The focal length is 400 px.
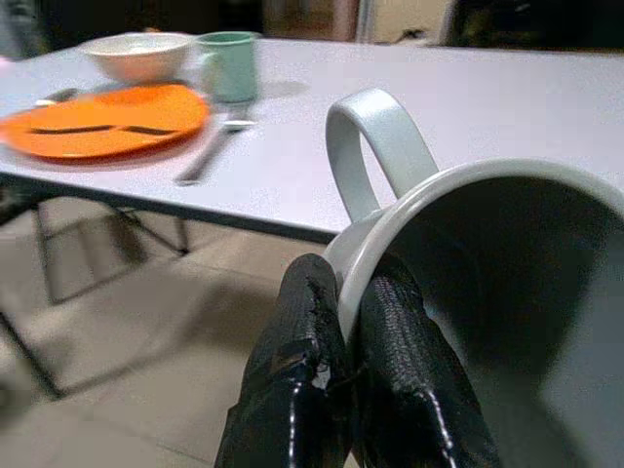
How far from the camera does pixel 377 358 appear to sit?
2.44 inches

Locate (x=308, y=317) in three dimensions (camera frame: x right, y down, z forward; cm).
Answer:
(-0.1, 1.4, 6.4)

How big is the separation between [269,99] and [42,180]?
0.918 feet

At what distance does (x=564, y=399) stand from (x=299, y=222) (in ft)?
0.67

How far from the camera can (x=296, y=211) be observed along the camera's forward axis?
30.5 centimetres

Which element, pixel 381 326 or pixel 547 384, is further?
pixel 547 384

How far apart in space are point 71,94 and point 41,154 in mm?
200

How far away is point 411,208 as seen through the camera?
0.08 m

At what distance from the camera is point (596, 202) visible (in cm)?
7.9

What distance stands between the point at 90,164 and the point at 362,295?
0.40m

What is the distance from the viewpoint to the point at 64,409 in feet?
2.97

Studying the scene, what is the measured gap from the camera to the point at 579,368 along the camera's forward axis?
11.0 centimetres

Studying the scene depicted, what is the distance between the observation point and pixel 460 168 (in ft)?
0.26

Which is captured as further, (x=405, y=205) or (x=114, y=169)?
(x=114, y=169)

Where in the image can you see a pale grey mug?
[487,253]

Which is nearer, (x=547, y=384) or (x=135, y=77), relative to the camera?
(x=547, y=384)

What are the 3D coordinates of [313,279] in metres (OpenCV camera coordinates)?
(0.000, 0.009, 0.073)

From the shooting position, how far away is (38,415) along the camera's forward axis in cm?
89.6
